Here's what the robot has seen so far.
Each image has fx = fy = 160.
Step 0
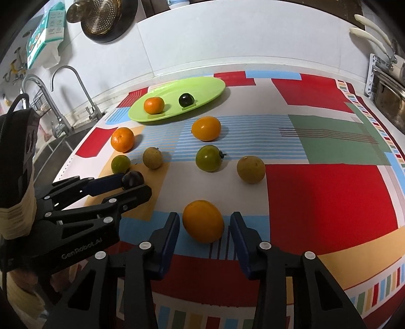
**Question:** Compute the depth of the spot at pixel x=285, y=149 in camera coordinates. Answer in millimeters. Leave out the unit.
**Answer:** 169

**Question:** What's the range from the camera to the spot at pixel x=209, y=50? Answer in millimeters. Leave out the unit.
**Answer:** 325

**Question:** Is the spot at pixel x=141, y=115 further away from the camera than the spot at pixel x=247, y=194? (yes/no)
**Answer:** yes

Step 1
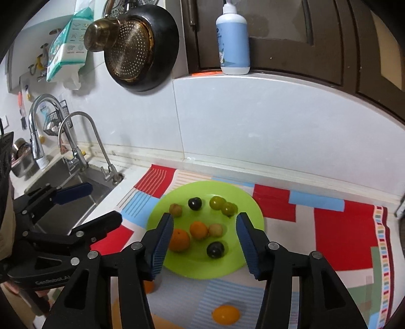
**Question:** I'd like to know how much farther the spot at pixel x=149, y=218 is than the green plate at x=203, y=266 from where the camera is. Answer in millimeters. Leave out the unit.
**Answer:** 72

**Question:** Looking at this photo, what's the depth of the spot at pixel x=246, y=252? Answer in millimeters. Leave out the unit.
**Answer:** 88

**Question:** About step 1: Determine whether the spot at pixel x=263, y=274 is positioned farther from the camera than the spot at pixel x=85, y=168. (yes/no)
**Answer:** no

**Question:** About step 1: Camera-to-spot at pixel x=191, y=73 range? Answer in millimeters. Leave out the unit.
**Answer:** 317

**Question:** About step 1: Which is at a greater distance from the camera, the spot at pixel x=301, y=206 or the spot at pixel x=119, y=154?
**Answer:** spot at pixel x=119, y=154

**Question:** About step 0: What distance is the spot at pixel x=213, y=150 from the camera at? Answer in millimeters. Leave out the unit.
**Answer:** 155

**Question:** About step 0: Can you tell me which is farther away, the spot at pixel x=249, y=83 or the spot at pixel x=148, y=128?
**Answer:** spot at pixel x=249, y=83

